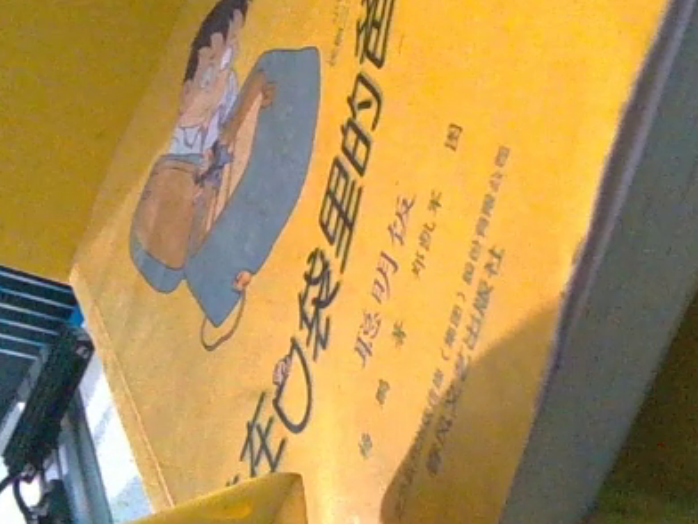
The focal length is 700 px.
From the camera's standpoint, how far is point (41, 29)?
0.218 m

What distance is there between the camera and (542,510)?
7.0cm

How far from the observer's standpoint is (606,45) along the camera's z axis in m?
0.063

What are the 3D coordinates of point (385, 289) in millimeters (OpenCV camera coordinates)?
(5, 4, 93)

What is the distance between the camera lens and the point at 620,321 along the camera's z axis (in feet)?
0.210

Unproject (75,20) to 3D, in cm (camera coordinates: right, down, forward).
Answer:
(-8.4, -7.5, 22.2)

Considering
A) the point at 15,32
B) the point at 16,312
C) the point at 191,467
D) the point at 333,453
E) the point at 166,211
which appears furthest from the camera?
the point at 16,312

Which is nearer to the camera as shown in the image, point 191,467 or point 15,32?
point 191,467

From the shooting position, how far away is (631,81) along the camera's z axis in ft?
0.194

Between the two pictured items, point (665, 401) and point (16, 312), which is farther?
point (16, 312)

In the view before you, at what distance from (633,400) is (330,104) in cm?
7.4

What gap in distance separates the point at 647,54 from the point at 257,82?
0.364 feet

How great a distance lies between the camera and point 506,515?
68 millimetres

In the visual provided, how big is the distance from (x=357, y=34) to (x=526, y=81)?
4.9 centimetres

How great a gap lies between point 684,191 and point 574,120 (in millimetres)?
12

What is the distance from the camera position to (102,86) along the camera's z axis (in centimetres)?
23.2

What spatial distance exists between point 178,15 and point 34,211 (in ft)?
0.261

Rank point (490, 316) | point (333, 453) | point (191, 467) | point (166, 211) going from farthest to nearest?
point (166, 211) → point (191, 467) → point (333, 453) → point (490, 316)

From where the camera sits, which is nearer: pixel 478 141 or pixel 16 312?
pixel 478 141

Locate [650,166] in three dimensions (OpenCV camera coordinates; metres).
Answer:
(0.027, -0.008, 0.059)

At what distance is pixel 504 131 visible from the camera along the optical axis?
7.5cm

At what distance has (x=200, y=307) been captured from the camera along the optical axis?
0.156 m

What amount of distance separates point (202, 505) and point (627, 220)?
0.057m
